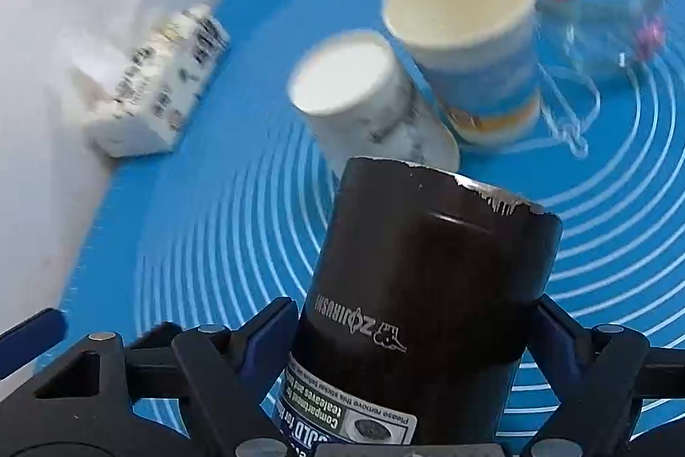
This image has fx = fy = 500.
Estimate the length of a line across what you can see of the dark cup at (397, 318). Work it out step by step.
Physical span ~ 5.2 cm
Endpoints: (309, 292), (522, 355)
Span in pixels = sqrt((522 - 309)**2 + (355 - 292)**2) = 222 px
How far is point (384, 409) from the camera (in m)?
0.100
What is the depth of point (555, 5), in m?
0.239
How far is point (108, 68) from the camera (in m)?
0.354
